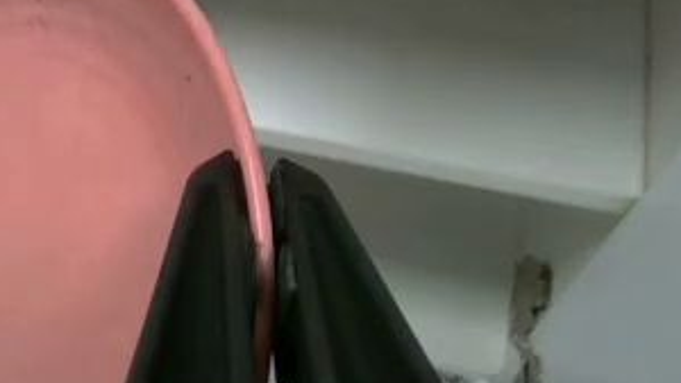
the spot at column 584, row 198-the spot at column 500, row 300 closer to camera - The spot at column 584, row 198.
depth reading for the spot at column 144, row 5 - 13.9 cm.
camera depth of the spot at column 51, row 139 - 15.3 cm.
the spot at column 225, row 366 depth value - 8.3 cm.
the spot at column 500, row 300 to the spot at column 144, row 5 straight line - 55.3 cm.
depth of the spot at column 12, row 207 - 15.5 cm.
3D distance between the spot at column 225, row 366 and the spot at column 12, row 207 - 9.5 cm.
